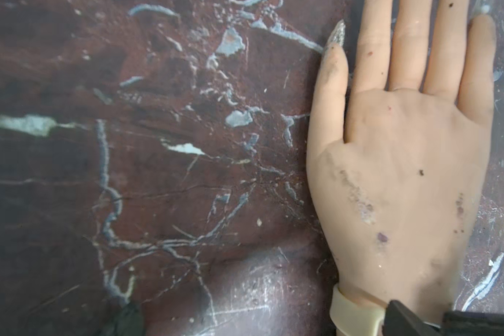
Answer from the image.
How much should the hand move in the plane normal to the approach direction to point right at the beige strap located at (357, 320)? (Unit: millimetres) Right 45 millimetres and down 22 millimetres.
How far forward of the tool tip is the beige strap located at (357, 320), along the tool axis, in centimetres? 1.1 centimetres.
